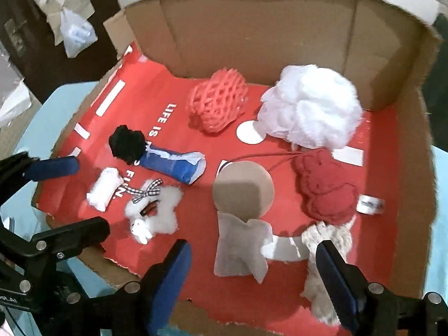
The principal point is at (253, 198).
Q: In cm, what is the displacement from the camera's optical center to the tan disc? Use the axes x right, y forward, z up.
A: (-0.8, 18.8, -0.2)
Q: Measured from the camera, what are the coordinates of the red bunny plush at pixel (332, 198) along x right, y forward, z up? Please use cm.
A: (6.1, 16.0, -0.9)
